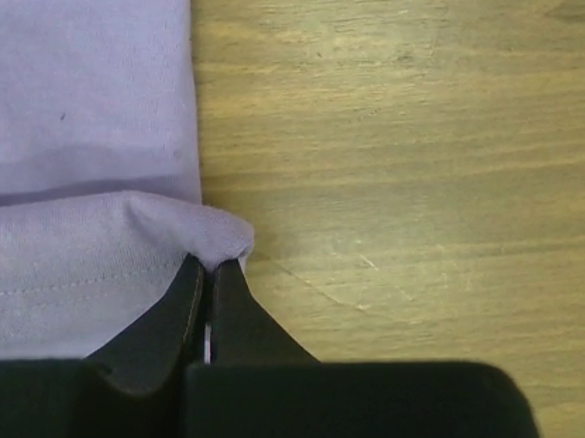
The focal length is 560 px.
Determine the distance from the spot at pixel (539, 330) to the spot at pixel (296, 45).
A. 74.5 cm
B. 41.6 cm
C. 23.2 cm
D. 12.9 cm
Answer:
D. 12.9 cm
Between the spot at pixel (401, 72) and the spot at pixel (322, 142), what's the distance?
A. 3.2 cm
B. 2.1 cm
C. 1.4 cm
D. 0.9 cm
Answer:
A. 3.2 cm
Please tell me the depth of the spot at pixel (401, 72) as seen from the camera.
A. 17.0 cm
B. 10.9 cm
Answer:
A. 17.0 cm
